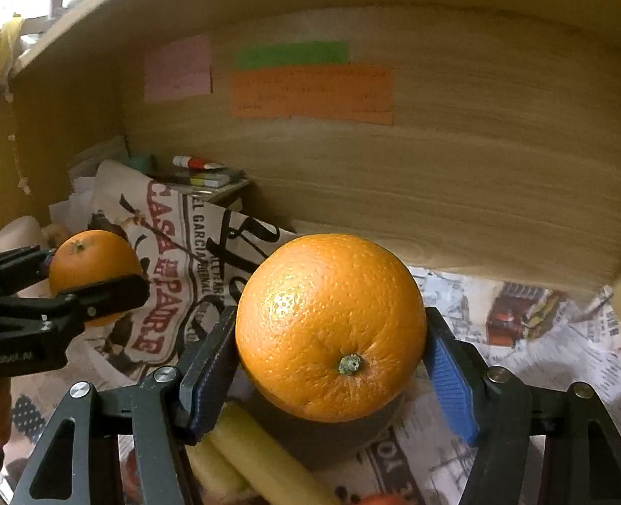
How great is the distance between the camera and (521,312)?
0.318m

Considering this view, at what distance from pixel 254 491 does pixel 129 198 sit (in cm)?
33.5

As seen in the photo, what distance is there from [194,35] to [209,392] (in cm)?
42.7

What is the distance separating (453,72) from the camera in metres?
0.241

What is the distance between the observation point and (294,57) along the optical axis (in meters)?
0.298

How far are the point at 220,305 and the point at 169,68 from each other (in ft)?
1.126

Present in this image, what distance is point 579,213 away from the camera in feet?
0.808

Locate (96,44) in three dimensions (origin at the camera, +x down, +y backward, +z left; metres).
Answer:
(-0.263, -0.267, 0.287)

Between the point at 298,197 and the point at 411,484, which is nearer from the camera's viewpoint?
the point at 411,484

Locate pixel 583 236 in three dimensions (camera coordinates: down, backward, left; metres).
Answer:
(-0.014, -0.254, -0.310)

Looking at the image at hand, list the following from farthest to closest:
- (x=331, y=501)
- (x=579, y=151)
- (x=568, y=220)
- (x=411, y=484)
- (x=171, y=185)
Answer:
(x=171, y=185) > (x=568, y=220) > (x=579, y=151) > (x=411, y=484) > (x=331, y=501)

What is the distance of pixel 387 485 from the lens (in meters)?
0.185

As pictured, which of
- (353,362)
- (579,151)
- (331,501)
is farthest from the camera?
(579,151)

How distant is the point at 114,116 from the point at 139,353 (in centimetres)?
40.6

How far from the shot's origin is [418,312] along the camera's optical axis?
9.0 centimetres

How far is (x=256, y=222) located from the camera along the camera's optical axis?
338 mm

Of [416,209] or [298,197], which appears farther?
[298,197]

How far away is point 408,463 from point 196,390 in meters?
0.210

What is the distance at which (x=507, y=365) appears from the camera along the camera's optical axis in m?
0.271

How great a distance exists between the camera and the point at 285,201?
1.332ft

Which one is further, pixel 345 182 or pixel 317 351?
pixel 345 182

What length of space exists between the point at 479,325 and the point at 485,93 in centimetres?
25.7

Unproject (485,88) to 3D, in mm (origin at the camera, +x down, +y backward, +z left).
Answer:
(-157, -235, -167)
